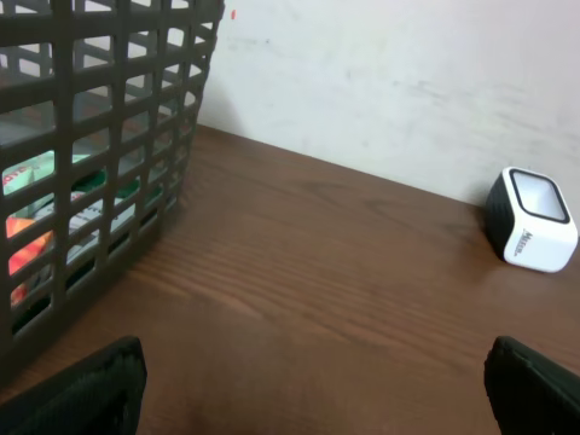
From the camera, how far is pixel [375, 277] (inches)? Answer in a sentence. It's roughly 15.7 inches from the lens.
Identify whichever of pixel [319, 226] and pixel [386, 309] lies farther from the camera. Answer in a sentence. I'd go with pixel [319, 226].
How far apart, point to point, are pixel [296, 248] and pixel [305, 409] (inches)? Tell me briefly. Somewhere around 7.0 inches.
For pixel [296, 248] and pixel [305, 409], whose distance to the camera is larger? Answer in a sentence. I think pixel [296, 248].
Give me the direct distance from pixel [332, 242] to pixel [402, 242]. I need it in inches. Tell me briefly. ~3.7 inches
Need depth of pixel [332, 242] from the camera. I need it in inches. Answer in a sentence. I'd say 17.1 inches.
Could you tell me how far apart pixel [386, 309] and pixel [319, 226] really are (inches)? Tell me briefly. Close to 5.2 inches.
